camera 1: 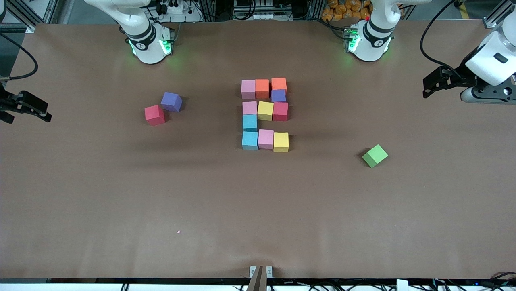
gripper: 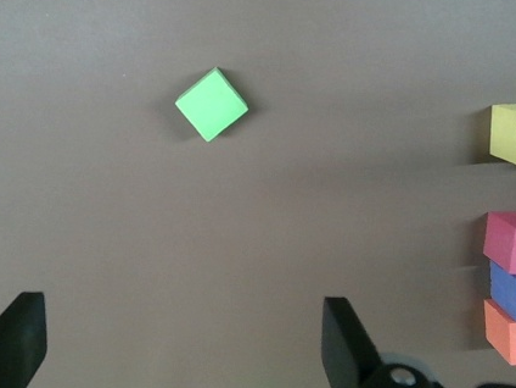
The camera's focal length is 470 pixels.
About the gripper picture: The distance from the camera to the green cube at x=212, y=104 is 0.539 m.
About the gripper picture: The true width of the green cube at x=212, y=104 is 0.064 m.
